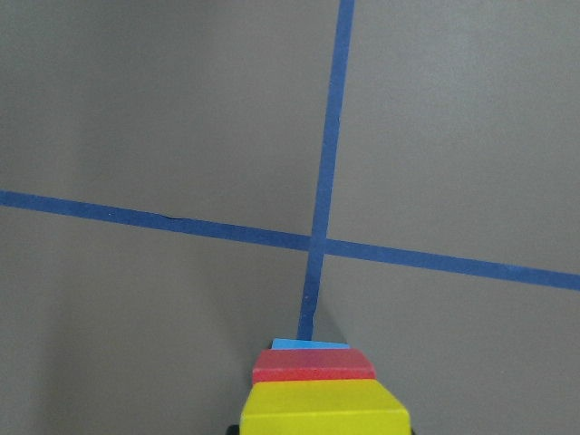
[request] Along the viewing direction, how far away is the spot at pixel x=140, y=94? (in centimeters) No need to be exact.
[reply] Approximately 28 centimeters
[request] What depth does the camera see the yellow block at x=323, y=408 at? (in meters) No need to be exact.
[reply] Approximately 0.15 meters
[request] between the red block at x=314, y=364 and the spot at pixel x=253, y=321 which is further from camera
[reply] The spot at pixel x=253, y=321
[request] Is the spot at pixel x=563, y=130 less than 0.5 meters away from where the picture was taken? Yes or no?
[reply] Yes
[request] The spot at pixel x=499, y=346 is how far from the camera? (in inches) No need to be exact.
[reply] Approximately 10 inches
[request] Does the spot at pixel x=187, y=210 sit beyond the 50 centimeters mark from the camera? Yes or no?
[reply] No
